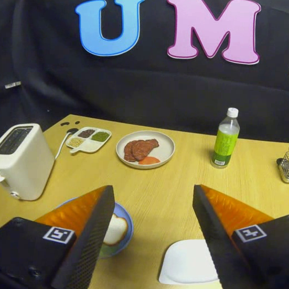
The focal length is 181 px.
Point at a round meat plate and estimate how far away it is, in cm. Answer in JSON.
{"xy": [145, 149], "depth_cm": 60.1}
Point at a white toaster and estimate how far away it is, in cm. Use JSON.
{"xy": [19, 161], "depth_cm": 32.9}
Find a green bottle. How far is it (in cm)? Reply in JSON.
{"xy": [226, 138], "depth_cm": 47.6}
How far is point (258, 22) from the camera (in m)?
0.490
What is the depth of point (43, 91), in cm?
89.3
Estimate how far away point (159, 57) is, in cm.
66.6
